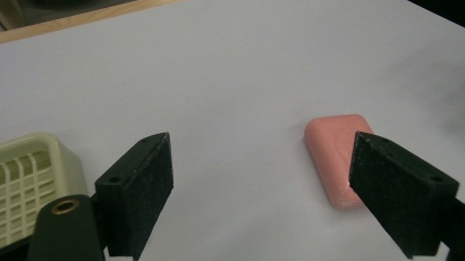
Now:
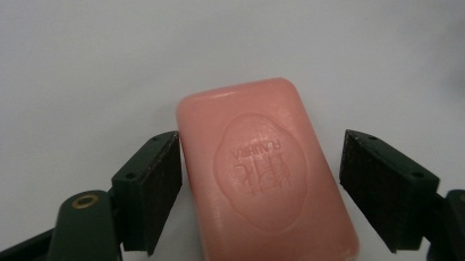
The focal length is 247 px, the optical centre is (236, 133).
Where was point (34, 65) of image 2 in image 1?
[215, 102]
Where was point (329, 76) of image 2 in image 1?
[374, 119]
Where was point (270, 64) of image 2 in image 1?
[341, 110]
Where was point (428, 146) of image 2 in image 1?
[434, 157]
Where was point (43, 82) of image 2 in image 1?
[222, 110]
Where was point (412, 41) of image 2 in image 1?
[419, 104]
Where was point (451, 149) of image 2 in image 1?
[448, 160]
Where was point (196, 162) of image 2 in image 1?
[323, 146]
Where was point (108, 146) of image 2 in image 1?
[262, 143]
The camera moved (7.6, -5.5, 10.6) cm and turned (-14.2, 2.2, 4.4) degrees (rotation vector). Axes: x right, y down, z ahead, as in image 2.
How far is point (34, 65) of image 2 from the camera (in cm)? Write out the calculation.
Same point in image 1: (215, 102)
Lens distortion: small
Corrected for the turn = (215, 102) rotated by (14.2, -2.2, -4.4) degrees = (199, 38)
Shift in x = 199 - 34 = 165 px
Pixels from centre = 199 - 236 = -37 px
Depth = (focal length · move right - pixels from centre · move ahead) / shift = (247 · 7.6 - (-37) · 10.6) / 165 = (1877.2 - (-392.2)) / 165 = 2269.4 / 165 = 13.8 cm
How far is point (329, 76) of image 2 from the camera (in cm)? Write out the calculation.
Same point in image 1: (374, 119)
Lens distortion: small
Corrected for the turn = (374, 119) rotated by (14.2, -2.2, -4.4) degrees = (365, 46)
Shift in x = 365 - 329 = 36 px
Pixels from centre = 365 - 236 = 129 px
Depth = (focal length · move right - pixels from centre · move ahead) / shift = (247 · 7.6 - 129 · 10.6) / 36 = (1877.2 - 1367.4) / 36 = 509.8 / 36 = 14.2 cm
